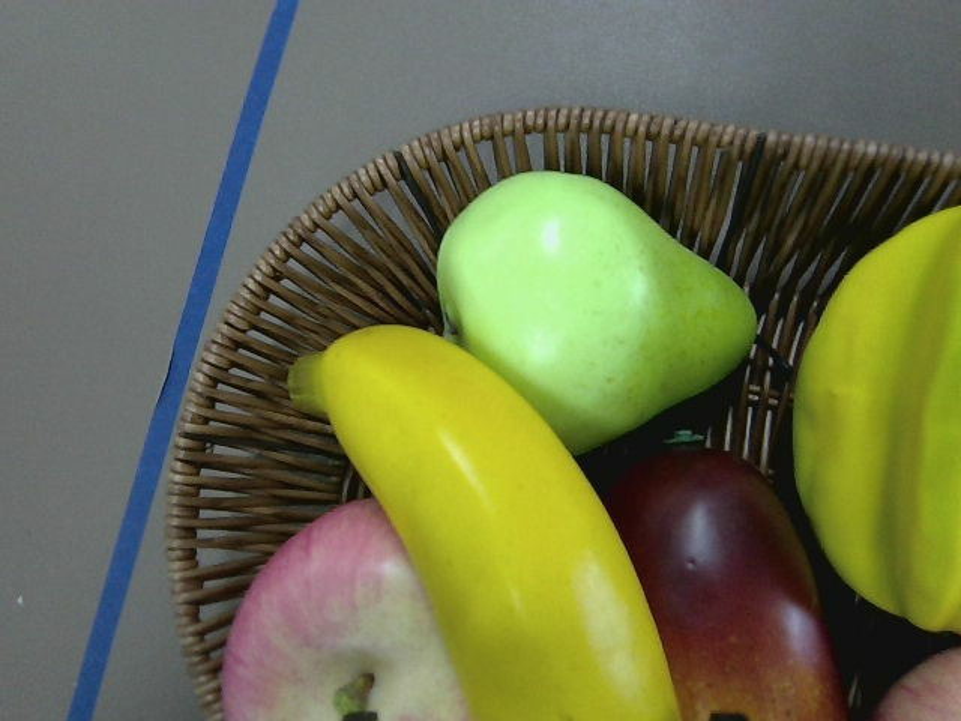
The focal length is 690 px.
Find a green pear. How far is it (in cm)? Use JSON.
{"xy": [565, 289], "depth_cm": 16.5}
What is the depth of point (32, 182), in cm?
28.5
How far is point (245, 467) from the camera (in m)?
0.22
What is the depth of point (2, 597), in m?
0.27
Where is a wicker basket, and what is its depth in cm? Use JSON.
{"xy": [783, 209], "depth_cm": 19.7}
